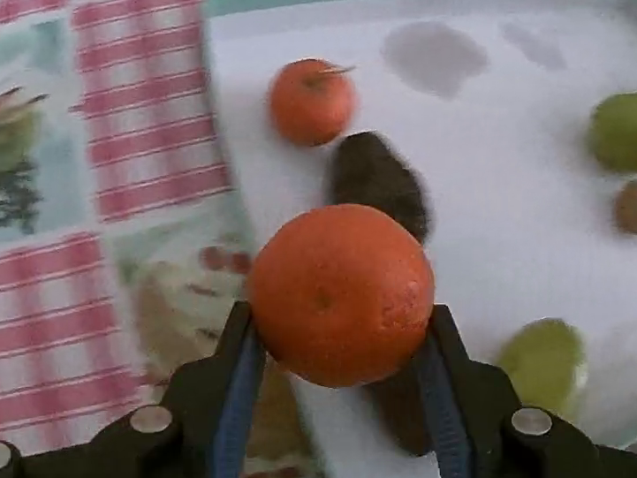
Of left or right, which half of the picture lacks the part of the tray at [493, 81]?
A: left B: right
Answer: A: left
Which half of the frame is the worse place to drop a tool that must not touch the part of the tray at [493, 81], right or left?
A: left B: right
Answer: B: right
